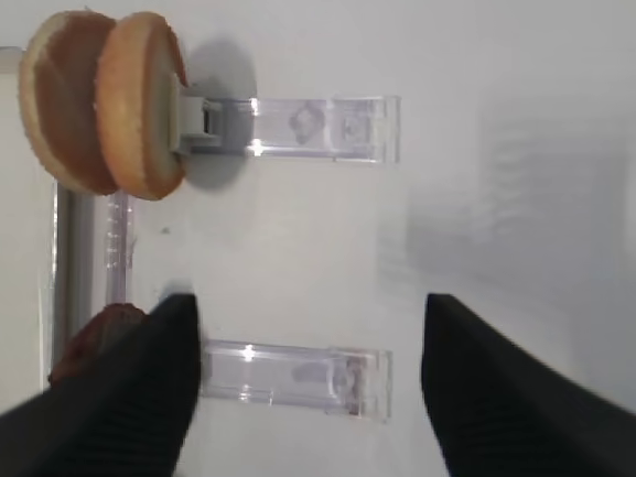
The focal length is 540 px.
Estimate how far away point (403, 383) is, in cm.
31.2
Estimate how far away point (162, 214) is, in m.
0.330
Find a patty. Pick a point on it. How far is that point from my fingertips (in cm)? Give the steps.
Where the fingertips would meet: pixel (309, 329), depth ≈ 12.2 cm
Patty: pixel (94, 340), depth ≈ 26.0 cm
Forward = object depth - fingertip depth = 26.0 - 12.2 = 13.8 cm
Right of the fingertips ≈ -10.4 cm
Down from the fingertips ≈ 3.4 cm
Total distance = √(forward² + right² + down²) = √(13.8² + (-10.4)² + 3.4²) = 17.6 cm
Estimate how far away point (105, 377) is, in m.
0.083
